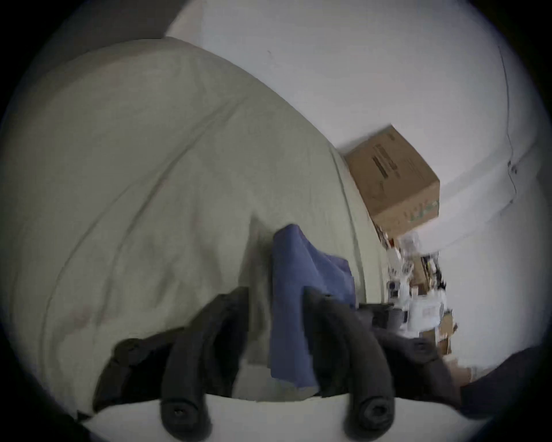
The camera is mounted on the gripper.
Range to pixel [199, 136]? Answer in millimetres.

Approximately 206 millimetres

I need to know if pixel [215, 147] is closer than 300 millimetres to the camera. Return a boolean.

True

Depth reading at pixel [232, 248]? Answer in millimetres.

Approximately 174 millimetres

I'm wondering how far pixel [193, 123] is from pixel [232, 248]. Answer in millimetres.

Approximately 205 millimetres

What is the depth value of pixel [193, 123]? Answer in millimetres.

Approximately 207 millimetres

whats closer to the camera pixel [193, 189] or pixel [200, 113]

Pixel [193, 189]

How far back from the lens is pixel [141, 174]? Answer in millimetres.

Approximately 128 millimetres

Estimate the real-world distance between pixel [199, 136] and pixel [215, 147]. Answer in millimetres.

Approximately 31 millimetres

